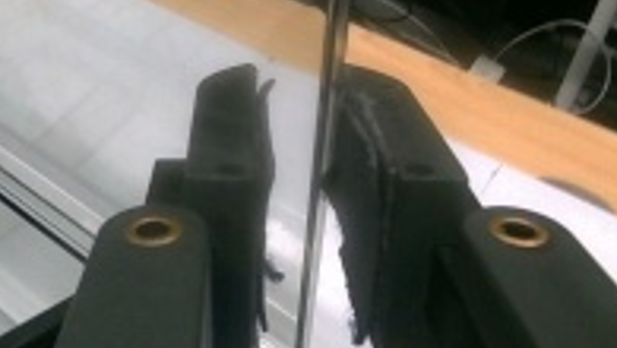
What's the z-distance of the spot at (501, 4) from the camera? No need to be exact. 160 cm
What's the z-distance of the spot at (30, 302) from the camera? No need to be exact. 20 cm
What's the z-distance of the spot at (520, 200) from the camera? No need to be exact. 29 cm
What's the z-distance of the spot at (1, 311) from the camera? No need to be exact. 20 cm
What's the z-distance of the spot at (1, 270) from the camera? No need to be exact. 21 cm
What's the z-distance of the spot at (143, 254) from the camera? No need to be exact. 7 cm
